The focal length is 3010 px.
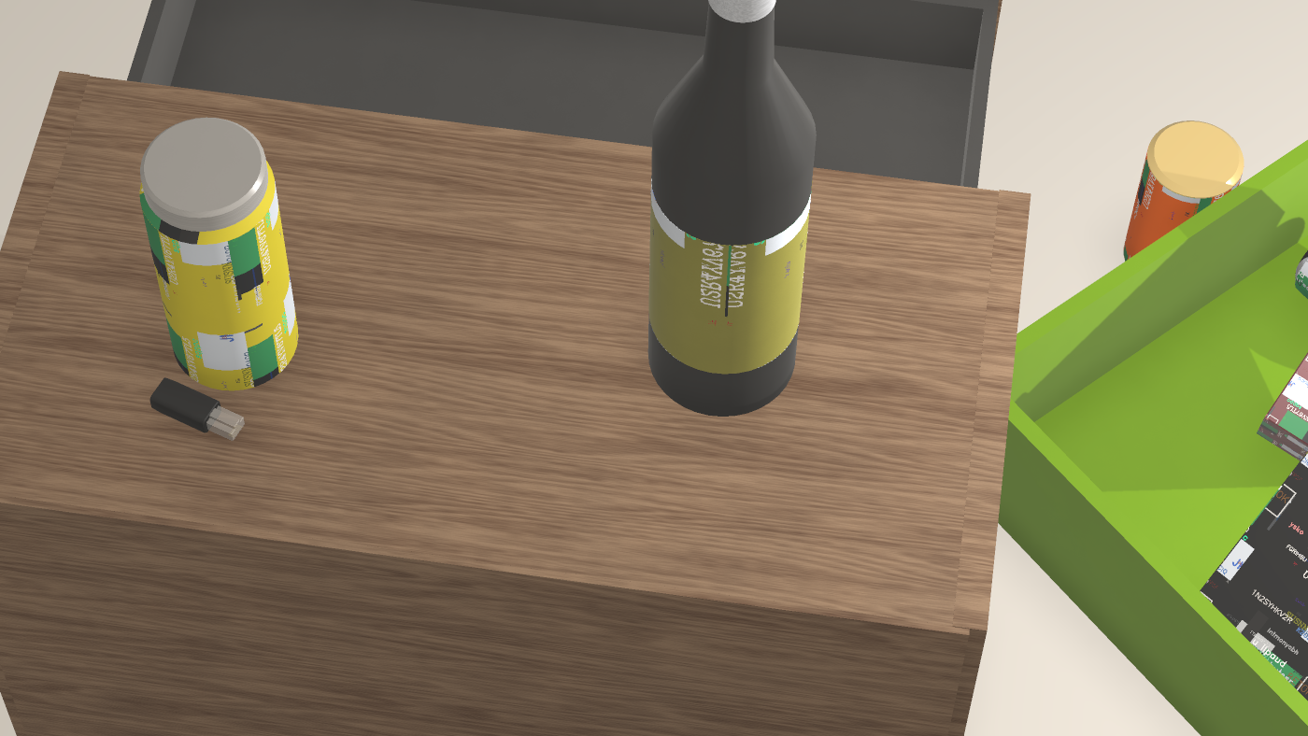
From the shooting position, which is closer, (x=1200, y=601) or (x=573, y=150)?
(x=573, y=150)

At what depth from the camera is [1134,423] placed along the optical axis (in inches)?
81.74

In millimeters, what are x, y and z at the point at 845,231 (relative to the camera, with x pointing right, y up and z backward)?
(101, 72, -1594)

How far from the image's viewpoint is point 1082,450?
2.064 metres

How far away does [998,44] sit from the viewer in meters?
2.262

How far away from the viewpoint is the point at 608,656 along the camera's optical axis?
5.043 feet

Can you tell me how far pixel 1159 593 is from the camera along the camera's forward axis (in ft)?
6.205

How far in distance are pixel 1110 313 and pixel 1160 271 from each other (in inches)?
1.78

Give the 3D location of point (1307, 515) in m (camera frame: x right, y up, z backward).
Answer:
(0.422, -0.095, -1.945)

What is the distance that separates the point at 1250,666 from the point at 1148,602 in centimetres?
9.2

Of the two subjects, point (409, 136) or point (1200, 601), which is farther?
point (1200, 601)

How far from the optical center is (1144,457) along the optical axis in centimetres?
206.1

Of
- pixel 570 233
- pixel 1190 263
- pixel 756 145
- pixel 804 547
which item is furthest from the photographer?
pixel 1190 263

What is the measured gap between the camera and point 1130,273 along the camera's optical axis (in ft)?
6.569

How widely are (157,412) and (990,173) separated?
33.45 inches

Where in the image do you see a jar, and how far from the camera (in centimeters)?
[219, 253], 142.8 centimeters

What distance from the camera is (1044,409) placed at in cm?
207.2

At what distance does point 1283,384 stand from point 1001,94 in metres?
0.313
